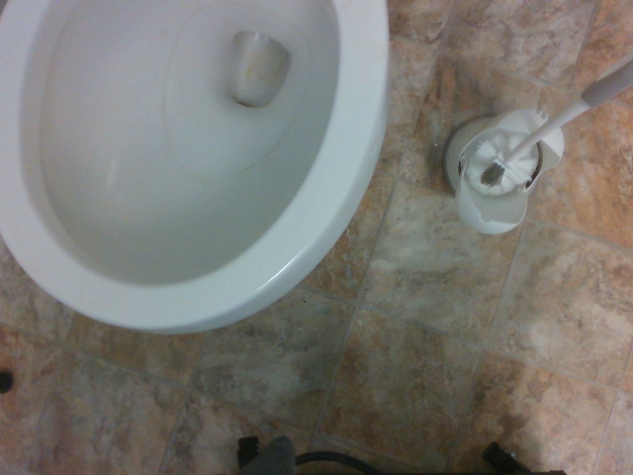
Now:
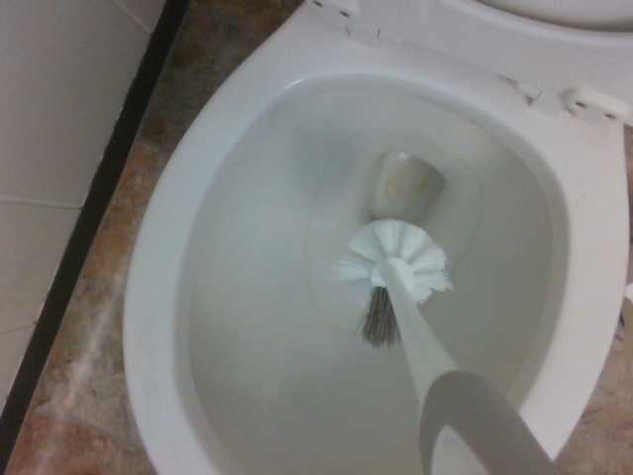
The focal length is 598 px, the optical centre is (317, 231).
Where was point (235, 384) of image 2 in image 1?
[79, 231]
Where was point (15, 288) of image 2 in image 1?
out of view
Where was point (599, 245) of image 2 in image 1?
[354, 69]
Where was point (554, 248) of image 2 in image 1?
[328, 84]
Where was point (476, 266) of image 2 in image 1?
[295, 135]
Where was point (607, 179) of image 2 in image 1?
[358, 18]
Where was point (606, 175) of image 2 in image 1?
[357, 15]
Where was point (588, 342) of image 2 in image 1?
[349, 145]
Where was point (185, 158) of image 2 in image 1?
[19, 27]
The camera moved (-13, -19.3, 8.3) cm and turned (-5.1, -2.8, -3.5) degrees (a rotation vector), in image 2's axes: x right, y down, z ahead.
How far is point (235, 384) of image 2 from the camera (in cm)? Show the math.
In image 1: (79, 231)
Lens distortion: small
With the camera's turn undone = (79, 231) rotated by (5.1, 2.8, 3.5) degrees = (113, 165)
Shift in y = 165 - 384 = -219 px
Pixels from centre = 165 - 231 = -66 px
Depth = (focal length * move down - pixels from centre * move ahead) / shift = (598 * (-19.3) - (-66) * 8.3) / (-219) = (-11541.4 - (-547.8)) / (-219) = -10993.6 / (-219) = 50.2 cm
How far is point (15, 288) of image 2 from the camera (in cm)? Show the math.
In image 1: out of view, so can't triangulate
Estimated depth: about 80.7 cm
